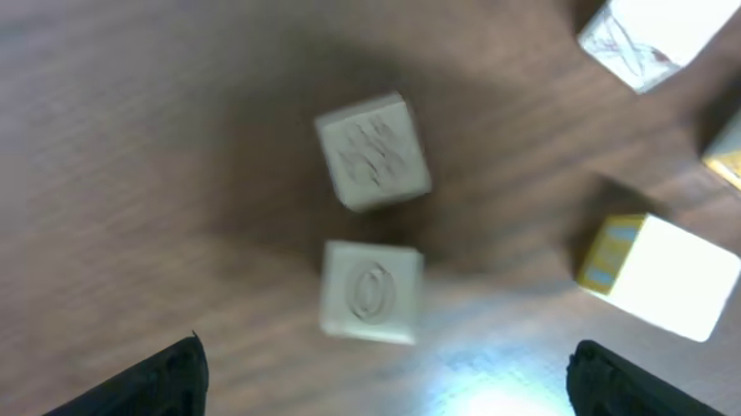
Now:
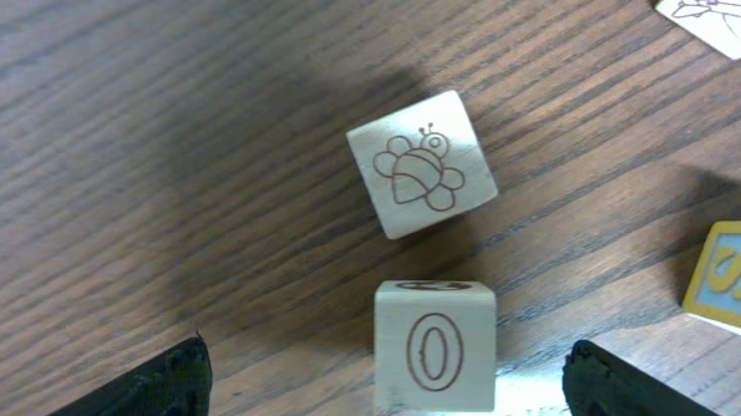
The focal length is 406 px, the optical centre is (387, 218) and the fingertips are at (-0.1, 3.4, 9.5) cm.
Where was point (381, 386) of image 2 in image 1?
[326, 313]
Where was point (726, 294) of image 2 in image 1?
[599, 270]
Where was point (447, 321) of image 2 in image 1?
[381, 270]
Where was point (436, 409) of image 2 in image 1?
[367, 334]
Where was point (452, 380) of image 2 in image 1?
[381, 313]
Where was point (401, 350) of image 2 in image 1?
[343, 288]
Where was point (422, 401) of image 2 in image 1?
[355, 326]
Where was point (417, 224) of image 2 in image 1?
[368, 199]
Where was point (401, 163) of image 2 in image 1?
[359, 147]
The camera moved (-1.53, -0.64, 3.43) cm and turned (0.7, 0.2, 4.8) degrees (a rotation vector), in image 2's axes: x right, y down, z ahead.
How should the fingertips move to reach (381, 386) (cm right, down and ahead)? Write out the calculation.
In image 1: (326, 313)
Lens distortion: small
With the camera's turn undone = (326, 313) rotated by (-0.7, -0.2, -4.8) degrees = (333, 323)
Parallax in y = 323 − 386 = -63 px
Pixels from centre = 323 − 218 = 105 px
Depth = (focal length × move down − pixels from centre × move ahead) ÷ parallax = (406 × (-0.64) − 105 × 3.43) ÷ (-63) = (-259.84 − 360.15) ÷ (-63) = -619.99 ÷ (-63) = 9.8 cm
Right of the camera = (x − centre x) × depth ÷ focal length = (381 − 387) × 9.8 ÷ 406 = -0.1 cm
Down from the camera = (y − centre y) × depth ÷ focal length = (386 − 218) × 9.8 ÷ 406 = 4.1 cm
Offset = (right, down, depth) − fingertips = (-0.1, 4.1, 9.8) − (-0.1, 3.4, 9.5) = (0.0, 0.7, 0.3) cm
Would closing now pinch that exact spot? yes
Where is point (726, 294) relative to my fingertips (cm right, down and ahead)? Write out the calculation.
In image 1: (599, 270)
Lens distortion: small
With the camera's turn undone = (599, 270) rotated by (-0.7, -0.2, -4.8) degrees = (601, 257)
Parallax in x = 601 − 726 = -125 px
Pixels from centre = 601 − 387 = 214 px
Depth = (focal length × move right − pixels from centre × move ahead) ÷ parallax = (406 × (-1.53) − 214 × 3.43) ÷ (-125) = (-621.18 − 734.02) ÷ (-125) = -1355.2 ÷ (-125) = 10.8 cm
Right of the camera = (x − centre x) × depth ÷ focal length = (726 − 387) × 10.8 ÷ 406 = 9.0 cm
Down from the camera = (y − centre y) × depth ÷ focal length = (294 − 218) × 10.8 ÷ 406 = 2.0 cm
Offset = (right, down, depth) − fingertips = (9.0, 2.0, 10.8) − (-0.1, 3.4, 9.5) = (9.1, -1.4, 1.3) cm
Would closing now pinch that exact spot? no
